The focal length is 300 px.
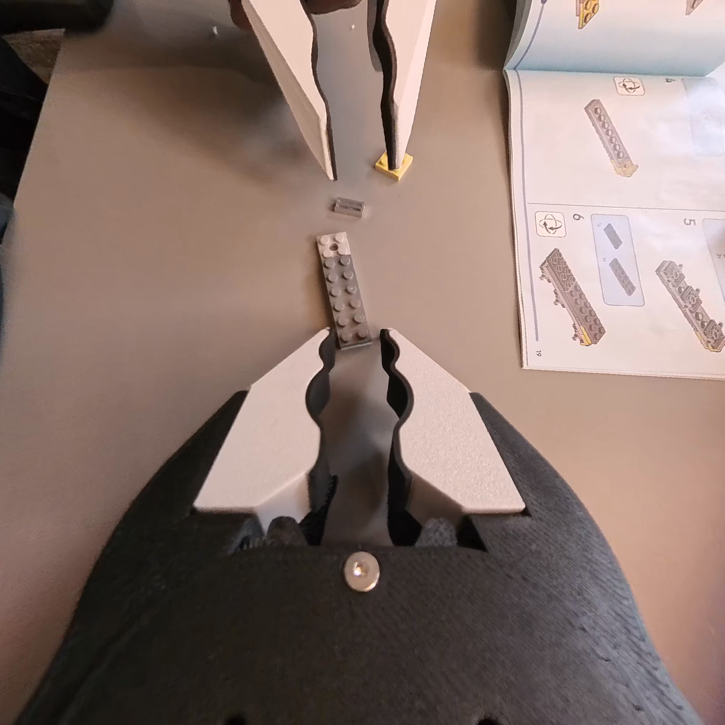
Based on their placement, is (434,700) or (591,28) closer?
(434,700)

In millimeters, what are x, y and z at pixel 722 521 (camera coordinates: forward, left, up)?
(136, -161, -71)

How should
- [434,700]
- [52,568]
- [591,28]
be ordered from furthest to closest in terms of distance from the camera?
[591,28] → [52,568] → [434,700]

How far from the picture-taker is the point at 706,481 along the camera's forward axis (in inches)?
5.50

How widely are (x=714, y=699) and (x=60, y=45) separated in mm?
486

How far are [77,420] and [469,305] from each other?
0.660ft

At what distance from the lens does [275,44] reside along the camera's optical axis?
11.8 centimetres

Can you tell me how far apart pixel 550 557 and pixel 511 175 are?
0.642 feet

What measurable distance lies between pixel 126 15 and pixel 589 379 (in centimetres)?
36.8

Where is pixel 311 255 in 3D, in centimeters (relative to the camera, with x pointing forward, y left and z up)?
(16.6, 2.8, 5.8)

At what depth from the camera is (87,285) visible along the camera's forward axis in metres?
0.16

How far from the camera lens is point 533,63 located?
0.617 feet

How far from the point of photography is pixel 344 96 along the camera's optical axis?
191 mm

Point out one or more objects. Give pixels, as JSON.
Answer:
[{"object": "small yellow plate", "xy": [404, 169]}]

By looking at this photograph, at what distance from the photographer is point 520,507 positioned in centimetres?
6.5

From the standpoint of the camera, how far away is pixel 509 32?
204 millimetres

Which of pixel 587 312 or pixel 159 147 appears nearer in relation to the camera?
pixel 587 312

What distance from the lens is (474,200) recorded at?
175 mm
